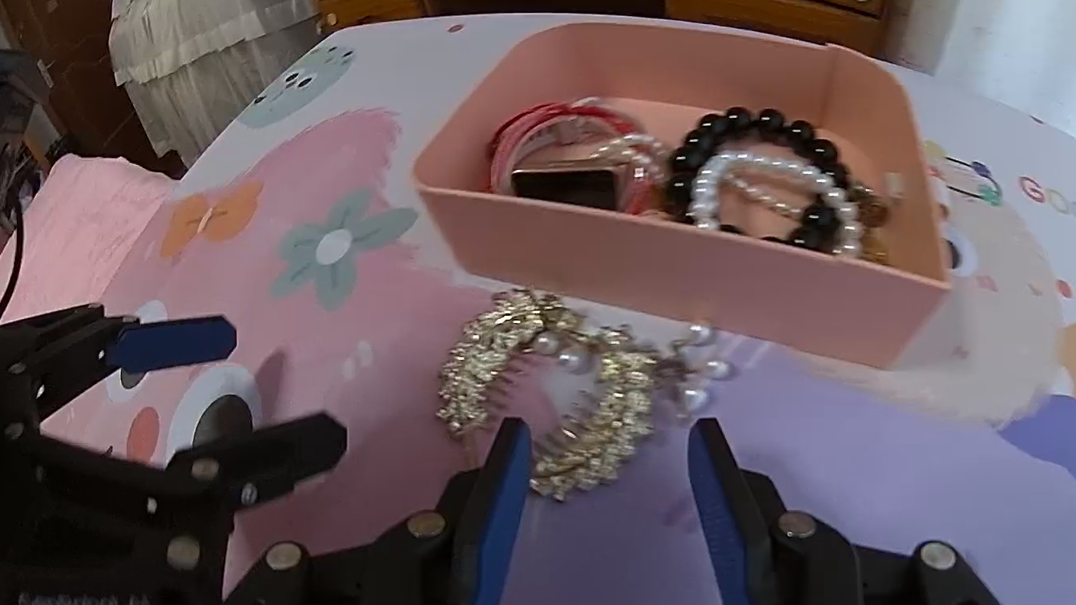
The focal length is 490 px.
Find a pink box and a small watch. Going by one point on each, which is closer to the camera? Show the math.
Pink box: at (687, 264), depth ≈ 14.2 cm
Small watch: at (563, 184), depth ≈ 18.2 cm
Compare the depths: 14.2 < 18.2
Closer: pink box
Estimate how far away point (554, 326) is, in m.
0.16
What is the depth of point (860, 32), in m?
0.59
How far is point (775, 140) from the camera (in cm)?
21.5
